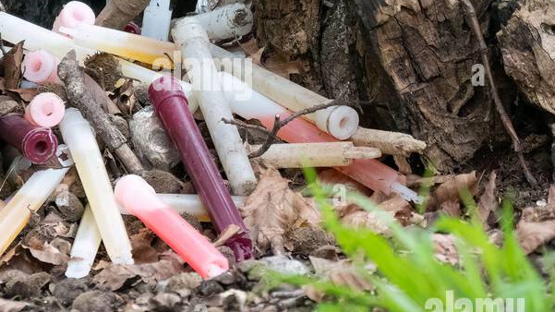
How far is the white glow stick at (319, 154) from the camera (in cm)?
360.9
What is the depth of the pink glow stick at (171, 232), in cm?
333.4
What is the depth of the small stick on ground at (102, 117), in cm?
364.6
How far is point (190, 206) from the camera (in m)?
3.521
